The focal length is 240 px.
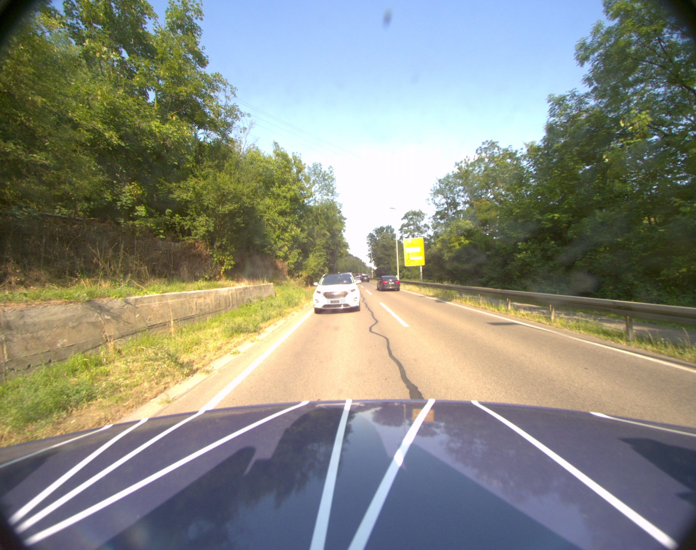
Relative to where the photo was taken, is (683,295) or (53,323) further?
(683,295)

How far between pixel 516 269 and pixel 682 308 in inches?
253

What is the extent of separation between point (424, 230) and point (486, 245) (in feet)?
121

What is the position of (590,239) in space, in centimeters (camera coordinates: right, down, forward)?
(1033, -165, 1046)

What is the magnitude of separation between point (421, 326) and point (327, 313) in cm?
475

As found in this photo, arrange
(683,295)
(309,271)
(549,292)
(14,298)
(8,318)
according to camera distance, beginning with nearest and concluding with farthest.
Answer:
(8,318) < (14,298) < (683,295) < (549,292) < (309,271)

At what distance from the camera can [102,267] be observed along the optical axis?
706 centimetres

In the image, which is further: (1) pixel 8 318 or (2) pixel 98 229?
(2) pixel 98 229

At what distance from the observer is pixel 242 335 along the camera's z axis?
6.41 meters

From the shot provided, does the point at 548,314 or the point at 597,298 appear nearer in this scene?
the point at 548,314

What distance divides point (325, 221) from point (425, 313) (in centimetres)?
2540

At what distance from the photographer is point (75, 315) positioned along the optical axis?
430 cm

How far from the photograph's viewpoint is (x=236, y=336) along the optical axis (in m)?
6.33

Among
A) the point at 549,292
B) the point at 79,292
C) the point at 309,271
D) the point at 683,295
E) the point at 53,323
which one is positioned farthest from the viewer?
the point at 309,271

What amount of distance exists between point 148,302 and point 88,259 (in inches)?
110

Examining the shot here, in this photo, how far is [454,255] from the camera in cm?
2033

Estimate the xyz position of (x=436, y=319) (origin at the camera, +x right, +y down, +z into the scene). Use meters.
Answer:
(3.05, 1.45, 8.54)

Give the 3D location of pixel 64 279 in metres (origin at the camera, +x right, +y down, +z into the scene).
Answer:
(-7.01, 0.05, 6.02)

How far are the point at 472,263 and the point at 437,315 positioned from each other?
1338 cm

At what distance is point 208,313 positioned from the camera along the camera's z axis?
26.7 ft

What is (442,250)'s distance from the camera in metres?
24.2

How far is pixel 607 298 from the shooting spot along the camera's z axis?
962 centimetres

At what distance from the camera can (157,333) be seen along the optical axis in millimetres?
5959
